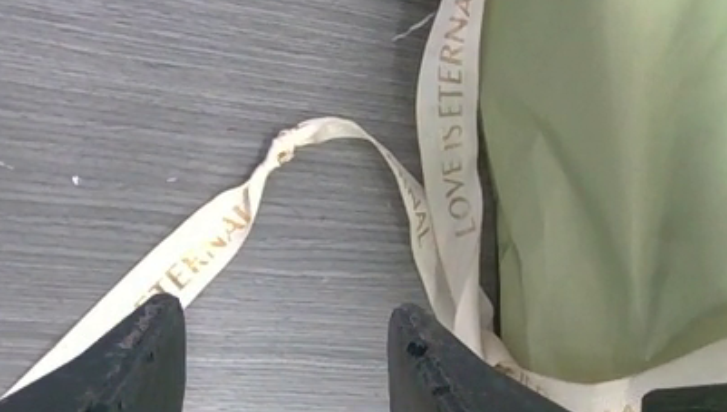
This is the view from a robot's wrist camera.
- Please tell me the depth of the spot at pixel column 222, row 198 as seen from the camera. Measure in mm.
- Around 306 mm
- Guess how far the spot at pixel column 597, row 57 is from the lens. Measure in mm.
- Around 272 mm
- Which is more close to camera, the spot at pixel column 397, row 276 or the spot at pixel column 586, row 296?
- The spot at pixel column 586, row 296
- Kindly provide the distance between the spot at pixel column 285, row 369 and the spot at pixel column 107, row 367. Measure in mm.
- Around 218 mm
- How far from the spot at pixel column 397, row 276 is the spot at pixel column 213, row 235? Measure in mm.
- Around 82 mm
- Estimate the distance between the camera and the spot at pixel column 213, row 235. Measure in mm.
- Around 305 mm
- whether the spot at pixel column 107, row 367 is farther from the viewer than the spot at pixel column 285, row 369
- No
